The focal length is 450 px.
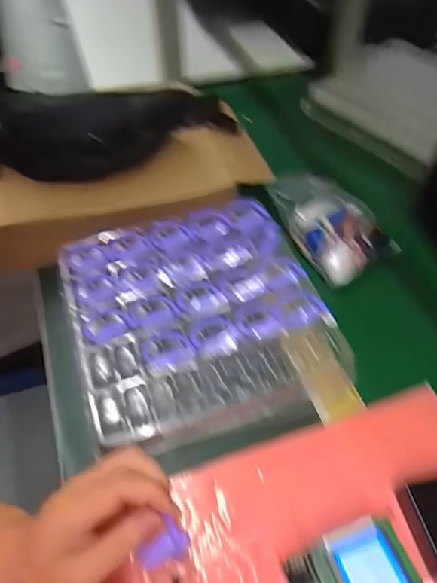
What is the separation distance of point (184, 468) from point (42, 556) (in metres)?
0.139

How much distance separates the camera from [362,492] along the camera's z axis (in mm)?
393

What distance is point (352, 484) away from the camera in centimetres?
39.8

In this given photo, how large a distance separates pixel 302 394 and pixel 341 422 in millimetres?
50

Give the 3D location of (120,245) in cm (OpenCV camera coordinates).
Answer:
(-11.3, -5.4, 51.6)

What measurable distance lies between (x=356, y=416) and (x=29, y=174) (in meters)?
0.476

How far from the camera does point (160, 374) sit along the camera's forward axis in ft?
1.380

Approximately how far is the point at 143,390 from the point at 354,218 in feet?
1.124

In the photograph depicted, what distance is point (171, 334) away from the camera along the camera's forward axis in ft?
1.456

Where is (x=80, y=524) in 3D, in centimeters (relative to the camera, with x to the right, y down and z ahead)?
(-9.9, 16.7, 31.9)

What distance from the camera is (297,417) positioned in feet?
1.417

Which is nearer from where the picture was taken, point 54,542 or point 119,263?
point 54,542

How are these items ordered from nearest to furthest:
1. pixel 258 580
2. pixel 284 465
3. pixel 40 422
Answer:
1. pixel 258 580
2. pixel 284 465
3. pixel 40 422

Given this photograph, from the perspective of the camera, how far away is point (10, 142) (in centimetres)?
52.9

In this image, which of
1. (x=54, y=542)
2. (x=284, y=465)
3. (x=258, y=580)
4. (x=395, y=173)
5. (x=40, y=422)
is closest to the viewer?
(x=54, y=542)

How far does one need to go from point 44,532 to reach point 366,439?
0.932ft

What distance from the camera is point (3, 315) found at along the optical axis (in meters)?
1.015

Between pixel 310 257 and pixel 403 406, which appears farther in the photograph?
pixel 310 257

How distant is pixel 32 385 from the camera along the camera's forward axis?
1242 millimetres

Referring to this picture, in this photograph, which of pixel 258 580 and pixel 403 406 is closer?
pixel 258 580

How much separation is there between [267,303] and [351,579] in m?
0.253

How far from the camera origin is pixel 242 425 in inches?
16.96

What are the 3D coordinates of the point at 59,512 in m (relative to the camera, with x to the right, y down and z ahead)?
(-0.116, 0.161, 0.326)
